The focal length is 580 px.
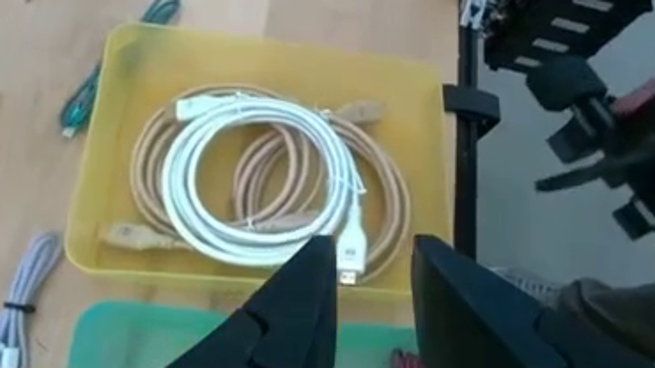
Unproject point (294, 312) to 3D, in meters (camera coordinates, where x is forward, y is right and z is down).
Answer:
(0.075, -0.004, 0.016)

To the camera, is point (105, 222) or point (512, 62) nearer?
point (105, 222)

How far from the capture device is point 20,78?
1.461 ft

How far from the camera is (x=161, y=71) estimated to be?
46.4 cm

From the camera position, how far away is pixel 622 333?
1.105m

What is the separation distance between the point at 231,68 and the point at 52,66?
0.473 ft

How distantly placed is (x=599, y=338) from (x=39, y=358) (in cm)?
39.4

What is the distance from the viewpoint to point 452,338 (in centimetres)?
8.3

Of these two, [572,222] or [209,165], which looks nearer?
[209,165]

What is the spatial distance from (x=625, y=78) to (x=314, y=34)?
1559mm

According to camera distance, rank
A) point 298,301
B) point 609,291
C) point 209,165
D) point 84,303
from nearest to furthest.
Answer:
1. point 298,301
2. point 84,303
3. point 209,165
4. point 609,291

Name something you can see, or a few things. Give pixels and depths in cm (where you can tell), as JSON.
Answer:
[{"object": "yellow bin", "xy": [108, 167], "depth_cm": 43.3}, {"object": "coiled white cable", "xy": [252, 184]}]

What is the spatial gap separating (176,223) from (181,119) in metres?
0.094

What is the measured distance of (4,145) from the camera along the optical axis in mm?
423

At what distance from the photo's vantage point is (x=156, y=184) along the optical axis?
43.1 cm

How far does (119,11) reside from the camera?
487 mm

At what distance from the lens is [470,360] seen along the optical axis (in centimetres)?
7.7

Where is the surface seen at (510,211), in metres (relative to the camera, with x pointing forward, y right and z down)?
(1.472, 0.466, 0.068)
